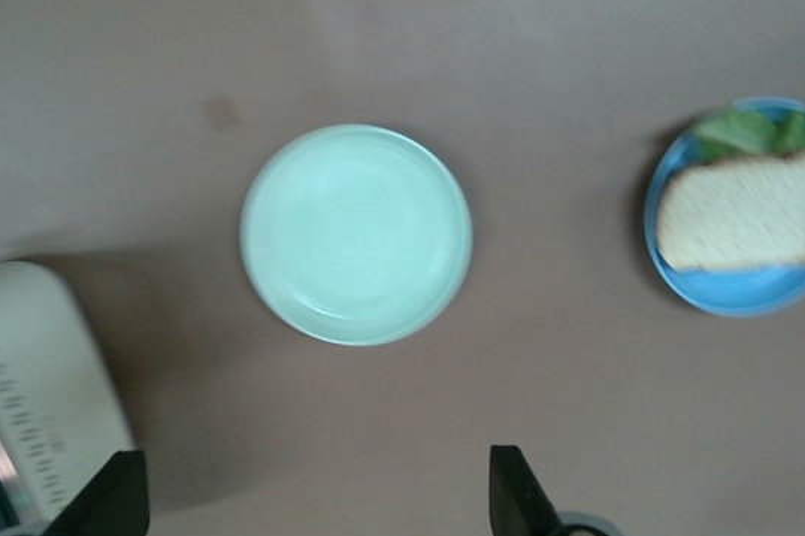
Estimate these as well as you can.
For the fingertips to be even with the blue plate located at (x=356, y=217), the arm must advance 37.1 cm.
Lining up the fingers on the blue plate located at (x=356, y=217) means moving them 0.7 cm to the right and 5.2 cm up.
